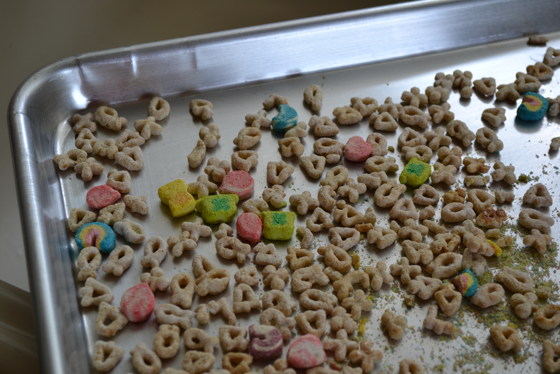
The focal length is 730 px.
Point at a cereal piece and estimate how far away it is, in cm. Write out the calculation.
Position in the image: (95, 237)
Edges: (75, 233), (114, 240)
Size in the image = sqrt((114 - 75)^2 + (240 - 233)^2) = 40 px
Physical size: about 1.6 cm
Depth = focal length * physical size / size in the image = 730 * 1.6 / 40 = 29.2 cm
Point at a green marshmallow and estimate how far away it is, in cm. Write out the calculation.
Position in the image: (218, 208)
Edges: (196, 210), (237, 205)
Size in the image = sqrt((237 - 196)^2 + (210 - 205)^2) = 41 px
Physical size: about 1.7 cm
Depth = focal length * physical size / size in the image = 730 * 1.7 / 41 = 30.3 cm
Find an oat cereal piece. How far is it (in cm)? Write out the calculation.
Position in the image: (308, 278)
Edges: (290, 283), (323, 273)
Size in the image = sqrt((323 - 290)^2 + (283 - 273)^2) = 34 px
Physical size: about 1.4 cm
Depth = focal length * physical size / size in the image = 730 * 1.4 / 34 = 30.1 cm
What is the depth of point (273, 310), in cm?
27.7
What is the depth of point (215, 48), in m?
0.360
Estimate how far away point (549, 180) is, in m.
0.337
